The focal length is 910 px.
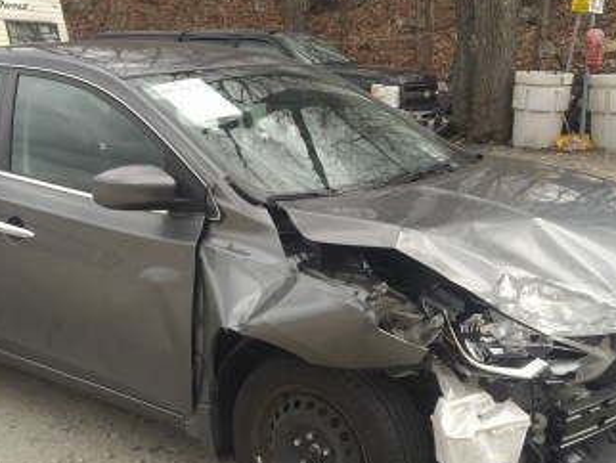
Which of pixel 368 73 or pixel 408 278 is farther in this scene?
pixel 368 73

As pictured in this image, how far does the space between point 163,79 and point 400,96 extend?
30.6ft

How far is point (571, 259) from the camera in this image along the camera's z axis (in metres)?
3.14

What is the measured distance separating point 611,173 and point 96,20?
15481 millimetres

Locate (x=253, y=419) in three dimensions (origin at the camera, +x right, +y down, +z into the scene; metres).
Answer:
(-0.20, 0.68, 3.24)

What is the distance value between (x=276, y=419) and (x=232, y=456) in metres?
0.42

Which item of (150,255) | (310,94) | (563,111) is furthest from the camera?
(563,111)

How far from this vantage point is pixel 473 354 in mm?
2834

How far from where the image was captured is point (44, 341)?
3.80 metres

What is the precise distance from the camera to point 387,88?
1249 centimetres

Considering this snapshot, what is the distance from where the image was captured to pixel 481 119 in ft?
43.9

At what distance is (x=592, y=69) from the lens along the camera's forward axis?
1274 cm

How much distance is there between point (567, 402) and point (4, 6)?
12.8m

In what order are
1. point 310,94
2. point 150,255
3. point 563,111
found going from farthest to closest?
1. point 563,111
2. point 310,94
3. point 150,255

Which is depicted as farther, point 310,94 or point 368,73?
point 368,73

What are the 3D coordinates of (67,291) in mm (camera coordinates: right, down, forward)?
(-971, 244, 3642)

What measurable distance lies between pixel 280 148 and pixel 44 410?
1.76m

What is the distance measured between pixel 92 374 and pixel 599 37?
34.2ft

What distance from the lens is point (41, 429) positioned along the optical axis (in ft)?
13.5

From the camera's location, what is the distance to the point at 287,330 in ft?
9.72

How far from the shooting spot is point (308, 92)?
13.8ft

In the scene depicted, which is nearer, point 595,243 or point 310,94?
point 595,243

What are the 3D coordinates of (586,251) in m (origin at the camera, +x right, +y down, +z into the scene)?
(0.96, 0.07, 3.20)
